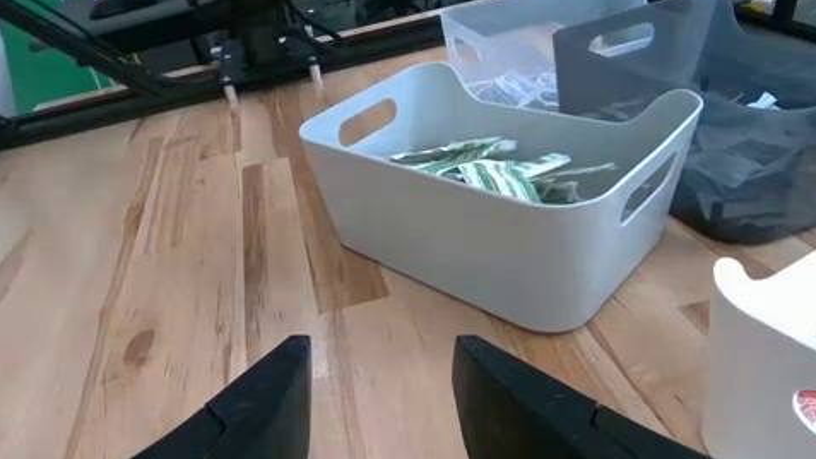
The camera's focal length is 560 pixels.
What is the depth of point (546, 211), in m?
0.236
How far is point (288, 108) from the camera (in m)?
0.637
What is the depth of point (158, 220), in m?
0.474
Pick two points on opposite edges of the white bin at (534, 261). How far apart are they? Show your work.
Physical size ≈ 19.7 cm
Edges: (317, 178), (664, 217)
Size in the image = sqrt((664 - 317)^2 + (217 - 178)^2) = 349 px
